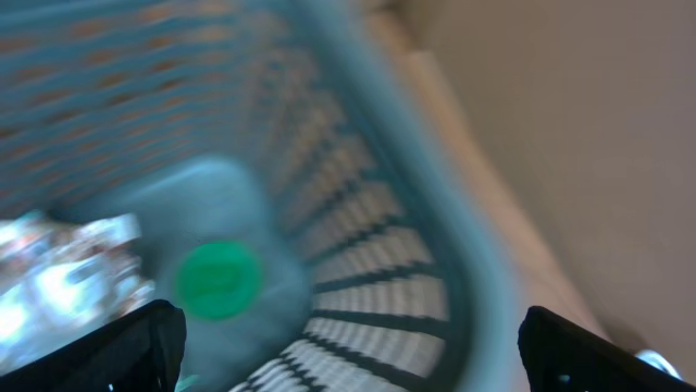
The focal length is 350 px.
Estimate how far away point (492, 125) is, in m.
0.59
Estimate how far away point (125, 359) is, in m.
0.07
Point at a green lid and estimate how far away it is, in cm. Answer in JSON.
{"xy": [219, 279], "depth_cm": 37.4}
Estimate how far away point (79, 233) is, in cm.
25.7
